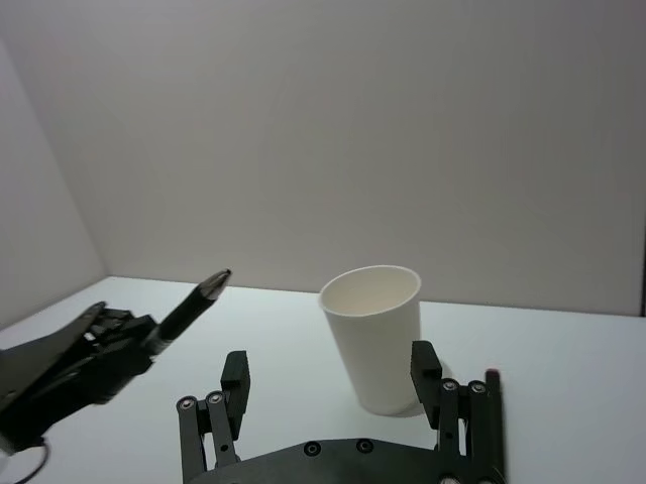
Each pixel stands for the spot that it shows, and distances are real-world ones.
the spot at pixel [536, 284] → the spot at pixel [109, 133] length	28 inches
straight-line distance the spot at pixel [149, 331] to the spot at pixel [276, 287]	17 inches
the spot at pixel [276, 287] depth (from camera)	25 inches
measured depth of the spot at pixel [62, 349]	9 inches
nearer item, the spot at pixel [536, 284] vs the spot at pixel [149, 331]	the spot at pixel [149, 331]
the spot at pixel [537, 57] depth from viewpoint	14 inches
